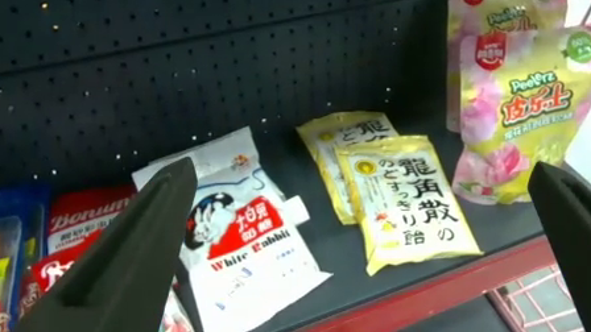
the white bag at (235, 247) / the pink-green pouch at (519, 107) distance: 13.3 inches
camera-to-white bag at (235, 247) distance: 17.7 inches
measured depth of pixel (385, 175): 20.8 inches
